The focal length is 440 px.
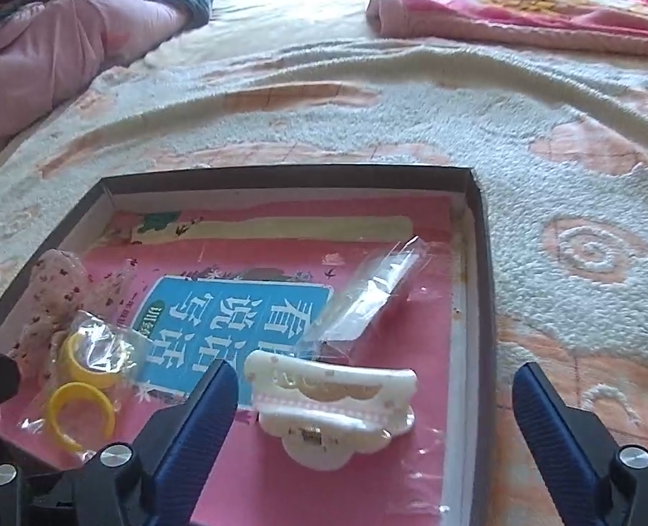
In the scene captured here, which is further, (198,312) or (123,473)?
(198,312)

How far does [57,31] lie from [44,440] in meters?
0.832

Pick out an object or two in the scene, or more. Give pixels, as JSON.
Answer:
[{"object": "clear flat bag", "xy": [372, 295]}]

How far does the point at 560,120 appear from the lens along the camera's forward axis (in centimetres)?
35.4

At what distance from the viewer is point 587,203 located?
0.265m

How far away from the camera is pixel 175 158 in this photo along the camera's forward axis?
0.423 meters

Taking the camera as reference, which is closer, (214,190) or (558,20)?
(214,190)

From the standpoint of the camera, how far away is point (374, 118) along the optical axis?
1.353 feet

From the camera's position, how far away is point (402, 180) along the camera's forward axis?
27.6cm

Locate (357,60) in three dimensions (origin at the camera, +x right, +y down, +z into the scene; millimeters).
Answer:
(36, -249, 492)

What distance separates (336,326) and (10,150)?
2.422 feet

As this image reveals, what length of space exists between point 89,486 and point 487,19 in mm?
700

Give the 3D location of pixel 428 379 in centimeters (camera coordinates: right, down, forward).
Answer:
(4.9, 5.6, 19.8)

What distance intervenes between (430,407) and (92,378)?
6.75 inches

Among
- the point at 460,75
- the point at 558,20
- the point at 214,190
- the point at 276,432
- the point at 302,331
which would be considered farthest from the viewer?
the point at 558,20

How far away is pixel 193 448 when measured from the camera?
3.54 inches

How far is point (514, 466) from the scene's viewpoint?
156mm

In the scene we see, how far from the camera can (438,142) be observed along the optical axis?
35.9 centimetres
